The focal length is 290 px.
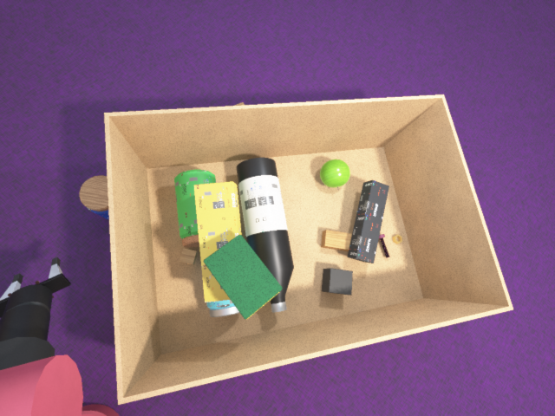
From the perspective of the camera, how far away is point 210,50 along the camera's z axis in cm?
74.9

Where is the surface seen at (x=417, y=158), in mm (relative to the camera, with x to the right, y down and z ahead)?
(311, -111, 644)

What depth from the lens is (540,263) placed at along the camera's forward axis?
765 mm

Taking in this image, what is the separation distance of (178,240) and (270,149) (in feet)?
0.932

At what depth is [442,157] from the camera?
1.881 ft

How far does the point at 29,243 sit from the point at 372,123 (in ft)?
2.424

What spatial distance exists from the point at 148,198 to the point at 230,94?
32.7 cm

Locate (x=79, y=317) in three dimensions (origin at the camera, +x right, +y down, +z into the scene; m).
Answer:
(-0.383, 0.212, 0.560)

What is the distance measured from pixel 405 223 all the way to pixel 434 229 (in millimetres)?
98

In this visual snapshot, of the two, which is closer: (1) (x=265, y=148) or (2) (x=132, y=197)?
(2) (x=132, y=197)

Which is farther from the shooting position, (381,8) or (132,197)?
(381,8)

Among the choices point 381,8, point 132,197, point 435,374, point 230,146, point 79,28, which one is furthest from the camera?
point 381,8

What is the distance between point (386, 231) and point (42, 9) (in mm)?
989

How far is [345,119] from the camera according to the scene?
57.6 centimetres

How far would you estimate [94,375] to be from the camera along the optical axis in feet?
1.778

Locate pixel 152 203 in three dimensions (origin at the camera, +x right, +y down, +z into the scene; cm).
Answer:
(-27.3, -1.0, 63.1)

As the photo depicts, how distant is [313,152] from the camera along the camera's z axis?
2.350ft

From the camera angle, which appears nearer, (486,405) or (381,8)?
(486,405)

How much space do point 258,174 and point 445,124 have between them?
1.227ft

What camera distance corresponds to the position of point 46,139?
62.8 centimetres

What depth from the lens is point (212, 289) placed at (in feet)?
1.587

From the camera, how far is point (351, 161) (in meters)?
0.738

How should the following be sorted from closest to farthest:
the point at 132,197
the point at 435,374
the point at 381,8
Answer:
the point at 132,197
the point at 435,374
the point at 381,8
